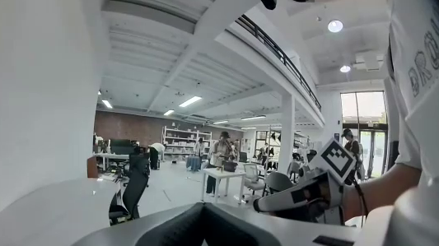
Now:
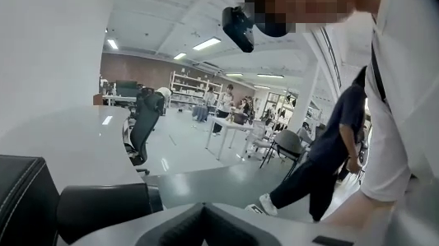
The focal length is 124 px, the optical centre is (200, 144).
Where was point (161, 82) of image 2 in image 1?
[154, 137]
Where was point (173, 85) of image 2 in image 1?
[165, 138]
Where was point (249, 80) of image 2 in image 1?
[235, 124]
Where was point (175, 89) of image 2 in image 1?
[168, 142]
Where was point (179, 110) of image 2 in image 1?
[173, 162]
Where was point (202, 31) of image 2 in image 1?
[184, 91]
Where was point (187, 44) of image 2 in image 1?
[174, 101]
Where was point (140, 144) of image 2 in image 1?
[132, 206]
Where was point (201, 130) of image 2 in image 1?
[195, 180]
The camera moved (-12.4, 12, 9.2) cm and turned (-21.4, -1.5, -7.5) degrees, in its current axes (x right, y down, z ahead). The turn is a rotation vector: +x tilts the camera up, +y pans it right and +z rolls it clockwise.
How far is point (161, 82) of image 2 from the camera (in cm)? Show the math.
Same point in image 1: (154, 137)
Lens distortion: too large to triangulate
Depth ≈ 497.7 cm
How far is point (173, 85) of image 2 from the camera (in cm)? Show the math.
Same point in image 1: (165, 138)
Lens distortion: small
Corrected for the turn = (165, 138) rotated by (21.4, 1.5, 7.5) degrees = (170, 84)
Shift in x = 170 - 173 = -3 px, too small to triangulate
Depth ≈ 497.4 cm
